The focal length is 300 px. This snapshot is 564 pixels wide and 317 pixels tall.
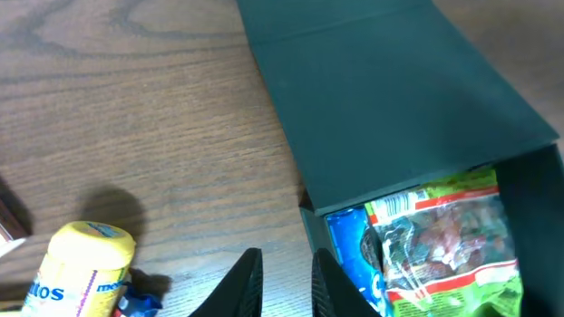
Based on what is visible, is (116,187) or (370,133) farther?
(116,187)

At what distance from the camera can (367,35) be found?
28.4 centimetres

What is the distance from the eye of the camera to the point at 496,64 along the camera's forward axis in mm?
313

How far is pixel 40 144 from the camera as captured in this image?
0.859ft

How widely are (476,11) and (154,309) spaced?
1.429 feet

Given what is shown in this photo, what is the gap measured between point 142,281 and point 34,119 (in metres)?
0.174

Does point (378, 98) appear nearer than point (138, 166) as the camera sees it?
Yes

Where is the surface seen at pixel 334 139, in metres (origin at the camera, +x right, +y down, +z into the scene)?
(0.040, -0.015, 0.227)

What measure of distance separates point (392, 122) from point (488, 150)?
0.073m

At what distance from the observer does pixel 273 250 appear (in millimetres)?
273

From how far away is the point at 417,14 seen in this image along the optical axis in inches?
11.77

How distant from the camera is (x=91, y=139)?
266 mm

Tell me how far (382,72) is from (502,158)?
117 mm

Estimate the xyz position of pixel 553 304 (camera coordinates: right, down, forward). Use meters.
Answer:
(0.242, 0.131, 0.257)

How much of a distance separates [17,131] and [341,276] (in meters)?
0.316

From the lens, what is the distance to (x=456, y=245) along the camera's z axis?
0.870 feet

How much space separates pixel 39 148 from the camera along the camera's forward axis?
261 mm

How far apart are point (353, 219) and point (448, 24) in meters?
0.221

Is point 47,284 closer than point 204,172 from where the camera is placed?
Yes

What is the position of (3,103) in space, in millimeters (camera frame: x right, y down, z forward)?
(-247, -49, 262)

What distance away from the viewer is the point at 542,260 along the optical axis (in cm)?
25.5
